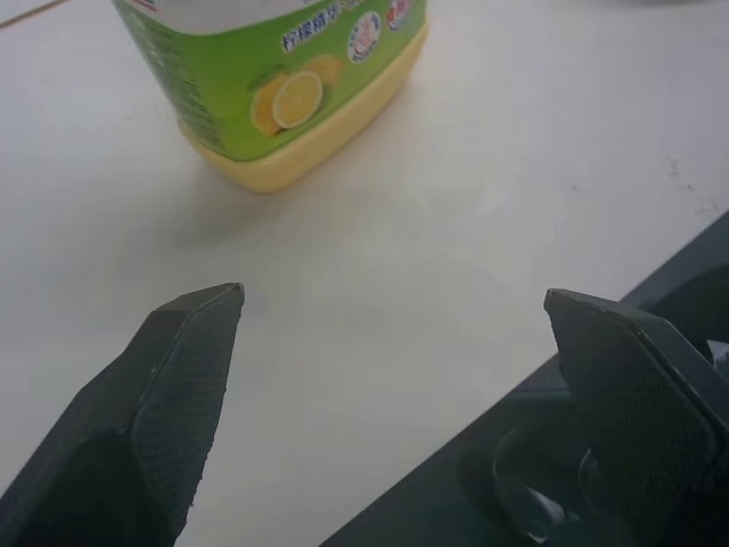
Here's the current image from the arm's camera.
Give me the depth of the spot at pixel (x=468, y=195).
9.3 in
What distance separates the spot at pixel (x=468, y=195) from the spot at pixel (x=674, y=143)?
4.9 in
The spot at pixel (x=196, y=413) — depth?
2.9 in
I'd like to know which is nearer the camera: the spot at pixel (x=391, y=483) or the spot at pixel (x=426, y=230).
the spot at pixel (x=391, y=483)
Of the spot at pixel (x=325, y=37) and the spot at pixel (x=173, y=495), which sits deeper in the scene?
the spot at pixel (x=325, y=37)
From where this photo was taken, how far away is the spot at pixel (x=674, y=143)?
9.7 in
